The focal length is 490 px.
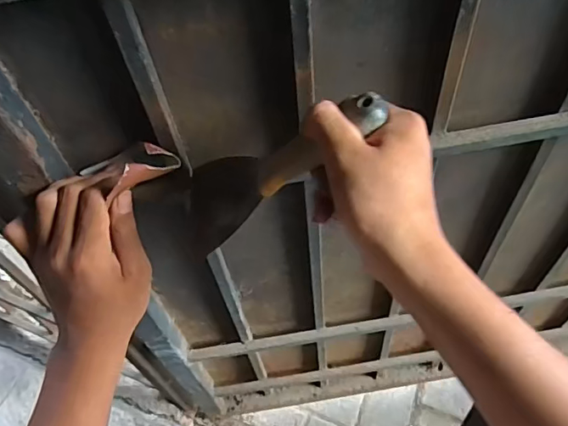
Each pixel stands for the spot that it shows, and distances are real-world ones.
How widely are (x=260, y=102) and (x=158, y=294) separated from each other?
0.331 m

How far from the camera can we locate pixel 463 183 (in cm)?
52.6

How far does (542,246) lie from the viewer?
670 millimetres

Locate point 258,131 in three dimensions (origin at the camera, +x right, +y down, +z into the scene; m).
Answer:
(-0.022, -0.069, 0.415)

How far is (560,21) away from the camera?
369 millimetres

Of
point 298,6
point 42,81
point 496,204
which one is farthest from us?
point 496,204

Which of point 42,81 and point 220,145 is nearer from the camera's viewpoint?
point 42,81

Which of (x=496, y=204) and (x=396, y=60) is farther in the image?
(x=496, y=204)

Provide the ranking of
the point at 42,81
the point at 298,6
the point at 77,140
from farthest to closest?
1. the point at 77,140
2. the point at 42,81
3. the point at 298,6

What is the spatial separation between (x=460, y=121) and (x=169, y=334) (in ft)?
1.507

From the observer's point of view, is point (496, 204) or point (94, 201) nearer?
point (94, 201)

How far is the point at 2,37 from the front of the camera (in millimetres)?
316

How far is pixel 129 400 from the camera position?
0.937 metres

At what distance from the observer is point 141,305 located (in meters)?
0.406

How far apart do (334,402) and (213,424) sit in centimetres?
26.1

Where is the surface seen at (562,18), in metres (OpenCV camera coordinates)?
(0.207, -0.145, 0.366)

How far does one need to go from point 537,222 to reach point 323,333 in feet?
1.100

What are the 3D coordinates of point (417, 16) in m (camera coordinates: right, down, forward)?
(0.093, -0.138, 0.343)

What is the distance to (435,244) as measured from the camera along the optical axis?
29.1 centimetres

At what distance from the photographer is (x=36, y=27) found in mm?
311

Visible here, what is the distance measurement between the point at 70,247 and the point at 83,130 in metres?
0.096

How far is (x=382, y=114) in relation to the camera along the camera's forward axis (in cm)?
31.3

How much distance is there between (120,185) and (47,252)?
7.8 cm
